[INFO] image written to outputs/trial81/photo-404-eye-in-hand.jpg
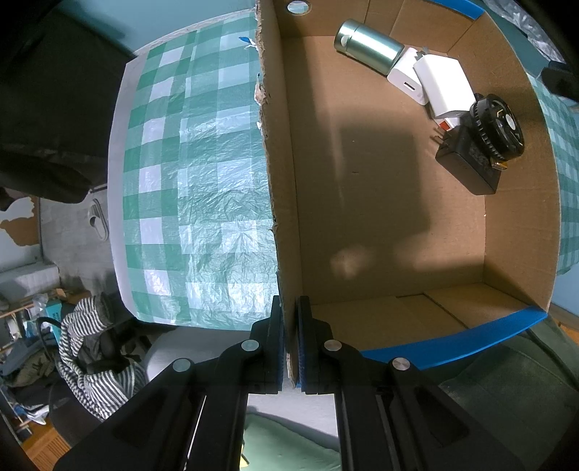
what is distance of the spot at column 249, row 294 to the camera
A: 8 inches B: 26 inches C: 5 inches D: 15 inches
A
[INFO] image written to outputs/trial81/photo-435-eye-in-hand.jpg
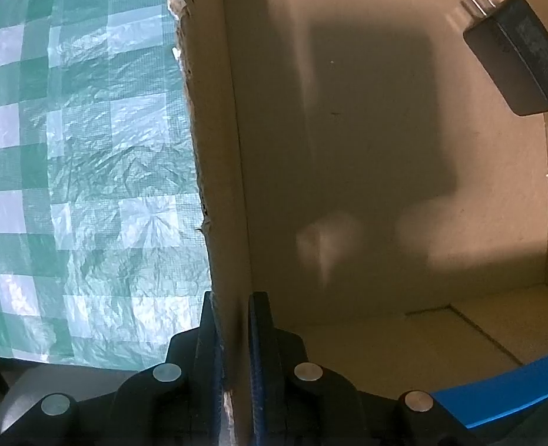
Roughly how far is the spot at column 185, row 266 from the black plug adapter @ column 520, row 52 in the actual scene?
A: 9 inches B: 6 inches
A
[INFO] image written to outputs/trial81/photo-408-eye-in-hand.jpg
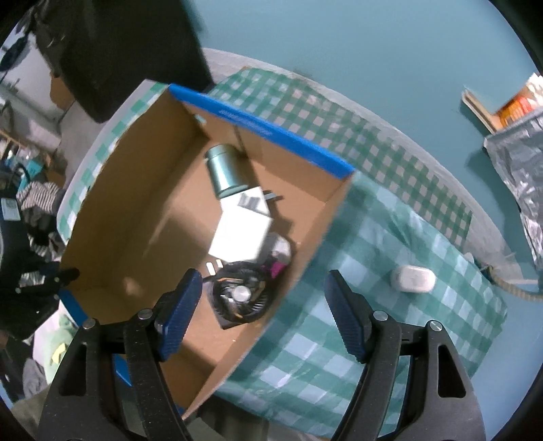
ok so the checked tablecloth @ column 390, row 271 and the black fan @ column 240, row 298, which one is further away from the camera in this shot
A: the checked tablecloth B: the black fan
A
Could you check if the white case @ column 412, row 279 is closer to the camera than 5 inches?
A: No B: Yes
A
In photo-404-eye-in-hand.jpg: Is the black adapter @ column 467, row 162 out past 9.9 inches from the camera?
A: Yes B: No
B
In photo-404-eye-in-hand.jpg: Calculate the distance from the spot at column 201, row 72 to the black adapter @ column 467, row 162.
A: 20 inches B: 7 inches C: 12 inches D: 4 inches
C
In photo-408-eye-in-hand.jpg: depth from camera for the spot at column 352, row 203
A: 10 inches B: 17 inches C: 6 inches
A
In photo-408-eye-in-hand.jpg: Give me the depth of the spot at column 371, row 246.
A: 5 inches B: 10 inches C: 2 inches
B
